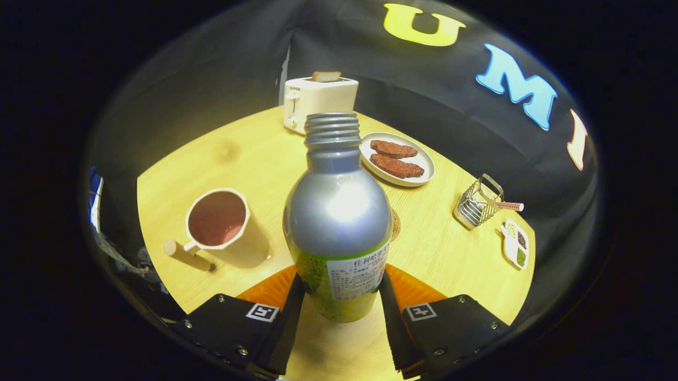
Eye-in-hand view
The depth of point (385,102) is 587 millimeters.
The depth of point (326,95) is 360 millimeters.
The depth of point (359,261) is 77 millimeters.
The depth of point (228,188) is 301 millimeters.
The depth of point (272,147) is 404 millimeters.
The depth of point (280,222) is 264 millimeters.
